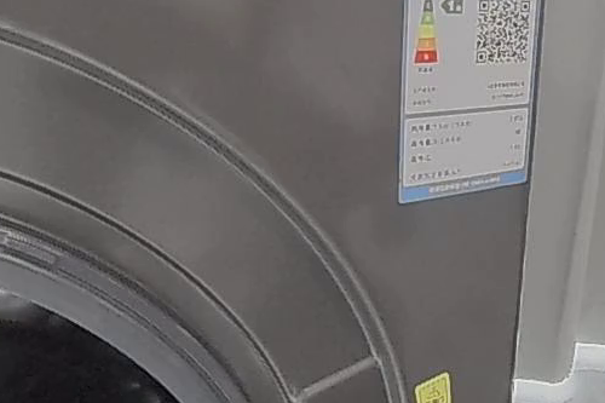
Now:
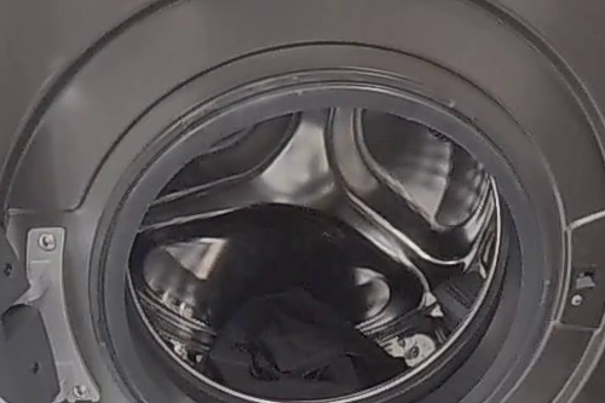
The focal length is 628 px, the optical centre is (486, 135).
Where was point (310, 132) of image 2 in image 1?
out of view
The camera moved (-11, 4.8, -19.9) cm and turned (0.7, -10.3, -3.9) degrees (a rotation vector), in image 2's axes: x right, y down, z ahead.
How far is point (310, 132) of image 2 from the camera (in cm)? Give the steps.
Match in image 1: out of view, so can't triangulate
Depth by eye ≈ 66.5 cm
